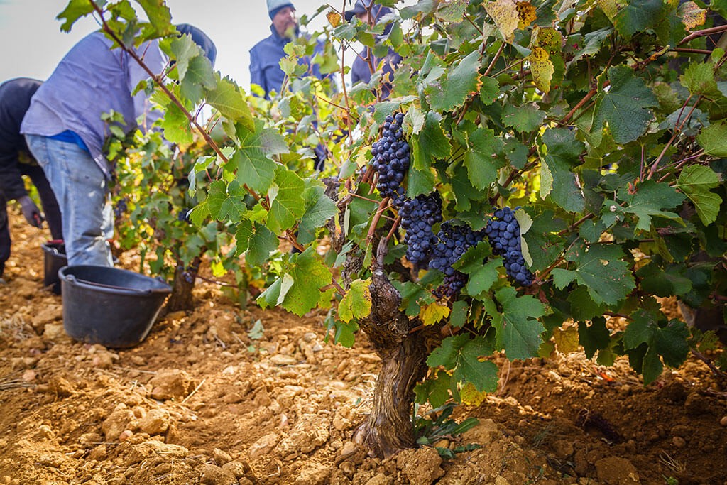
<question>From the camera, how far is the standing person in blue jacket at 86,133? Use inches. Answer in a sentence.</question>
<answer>Looking through the camera, the standing person in blue jacket at 86,133 is about 94.5 inches away.</answer>
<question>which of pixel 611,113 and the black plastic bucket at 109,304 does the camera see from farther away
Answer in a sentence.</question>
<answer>As for pixel 611,113 and the black plastic bucket at 109,304, the farther away is the black plastic bucket at 109,304.</answer>
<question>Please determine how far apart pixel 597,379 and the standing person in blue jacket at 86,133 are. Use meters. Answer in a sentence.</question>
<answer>The distance separating pixel 597,379 and the standing person in blue jacket at 86,133 is roughly 2.013 meters.</answer>
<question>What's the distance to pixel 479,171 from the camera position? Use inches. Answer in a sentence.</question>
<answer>The depth of pixel 479,171 is 42.5 inches.</answer>
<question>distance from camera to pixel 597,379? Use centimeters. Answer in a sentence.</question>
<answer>Pixel 597,379 sits 165.7 centimeters from the camera.</answer>
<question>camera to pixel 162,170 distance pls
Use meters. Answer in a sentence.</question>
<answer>Measured from the camera, pixel 162,170 is 2.278 meters away.</answer>
